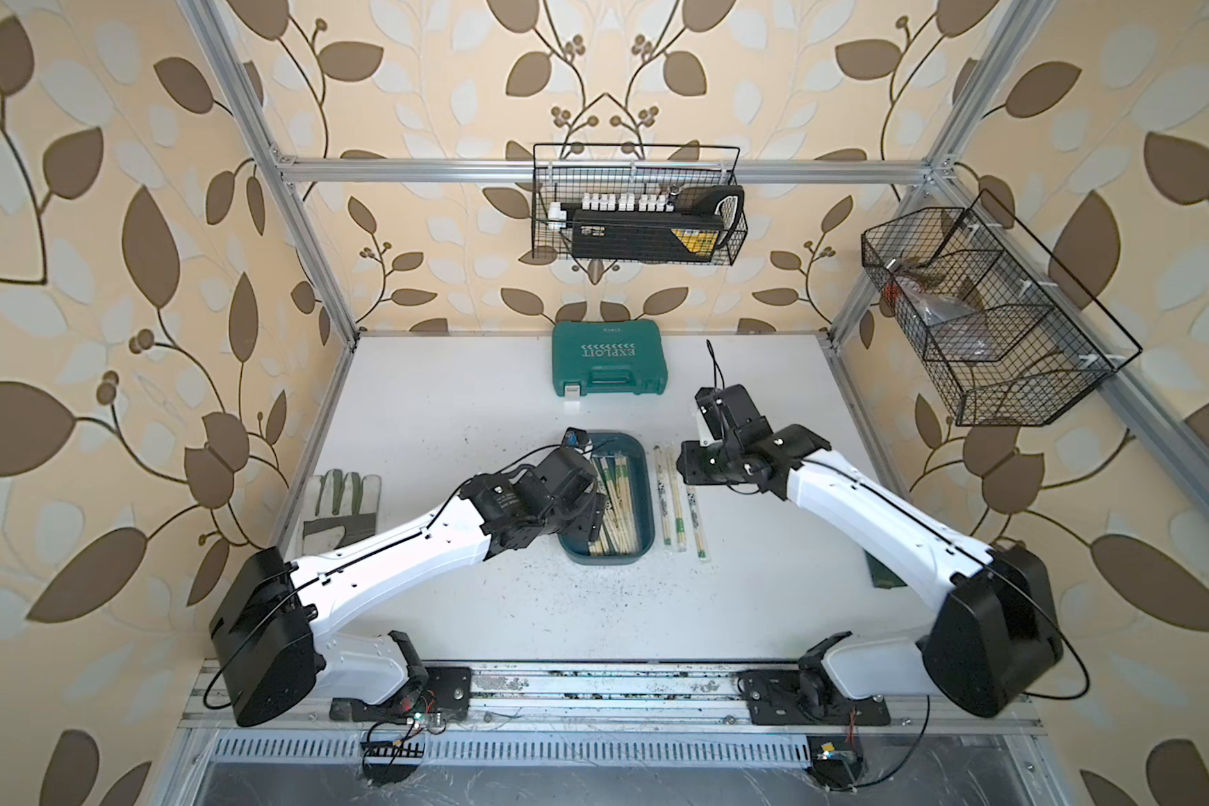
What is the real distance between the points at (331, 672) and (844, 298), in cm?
120.5
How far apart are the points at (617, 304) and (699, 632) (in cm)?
70.5
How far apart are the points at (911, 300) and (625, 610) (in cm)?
64.7
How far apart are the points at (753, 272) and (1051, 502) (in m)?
0.638
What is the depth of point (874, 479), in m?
0.994
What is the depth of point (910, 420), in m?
1.014
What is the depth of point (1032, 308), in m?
0.714
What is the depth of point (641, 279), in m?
1.137
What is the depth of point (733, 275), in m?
1.137
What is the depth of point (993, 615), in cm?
40.9
